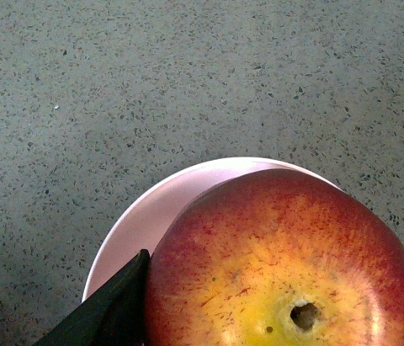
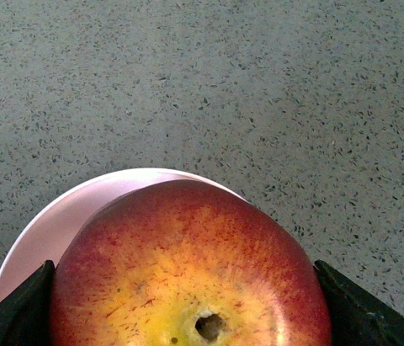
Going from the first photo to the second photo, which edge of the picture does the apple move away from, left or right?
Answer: right
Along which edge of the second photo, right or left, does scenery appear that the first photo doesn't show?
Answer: right
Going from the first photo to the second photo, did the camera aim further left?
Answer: no
